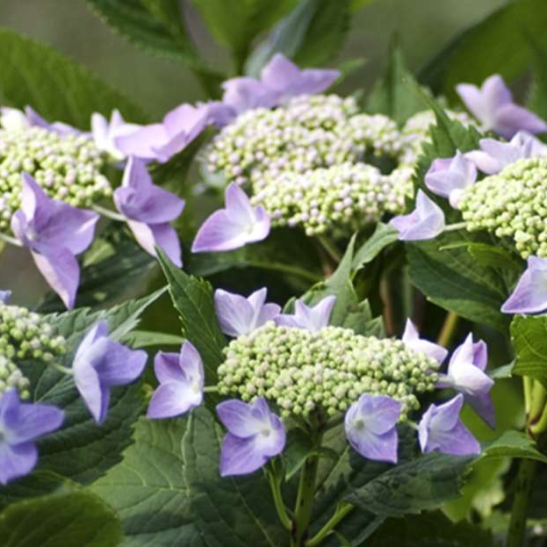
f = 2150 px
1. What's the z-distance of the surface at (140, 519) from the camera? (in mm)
777mm.
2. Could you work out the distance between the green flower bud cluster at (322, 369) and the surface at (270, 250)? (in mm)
192mm.
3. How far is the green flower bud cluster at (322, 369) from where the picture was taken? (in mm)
710mm.
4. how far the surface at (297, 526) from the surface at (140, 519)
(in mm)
64mm.
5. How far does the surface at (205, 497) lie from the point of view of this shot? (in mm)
765mm.
